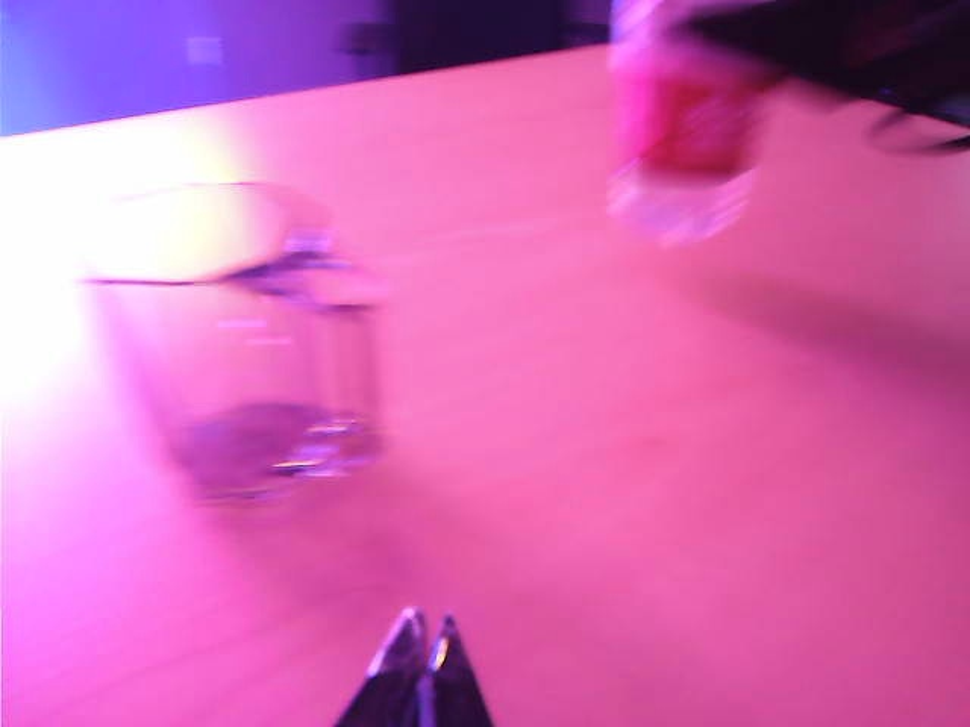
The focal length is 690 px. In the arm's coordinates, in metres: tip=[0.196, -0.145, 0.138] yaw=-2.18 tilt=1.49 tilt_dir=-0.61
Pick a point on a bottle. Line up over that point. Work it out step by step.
Bottle: at (682, 121)
Spot straight below the gripper: below the image
Error right in the image ≈ 0.101 m
Error up in the image ≈ 0.303 m
Image right, in the arm's axes = (cos(yaw), sin(yaw)) = (cos(-2.18), sin(-2.18)) = (-0.572, -0.820)
Image up, in the arm's axes = (-sin(yaw), cos(yaw)) = (0.820, -0.572)
Move = error right × image right + error up × image up = 0.101 × (-0.572, -0.820) + 0.303 × (0.820, -0.572) = (0.191, -0.256) m
New position = tip + move = (0.196, -0.145) + (0.191, -0.256) = (0.387, -0.401) m
Length of the move = √(0.191² + (-0.256)²) = 0.319 m
Lined up to begin with (within 0.02 m)? 0.319 ≥ 0.02, so no
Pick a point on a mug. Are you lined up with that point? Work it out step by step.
Mug: at (250, 356)
Spot straight below the gripper: below the image
Error right in the image ≈ -0.075 m
Error up in the image ≈ 0.133 m
Image right, in the arm's axes = (cos(yaw), sin(yaw)) = (cos(-2.18), sin(-2.18)) = (-0.572, -0.820)
Image up, in the arm's axes = (-sin(yaw), cos(yaw)) = (0.820, -0.572)
Move = error right × image right + error up × image up = -0.075 × (-0.572, -0.820) + 0.133 × (0.820, -0.572) = (0.152, -0.015) m
New position = tip + move = (0.196, -0.145) + (0.152, -0.015) = (0.348, -0.160) m
Length of the move = √(0.152² + (-0.015)²) = 0.153 m
Lined up (within 0.02 m)? 0.153 ≥ 0.02, so no
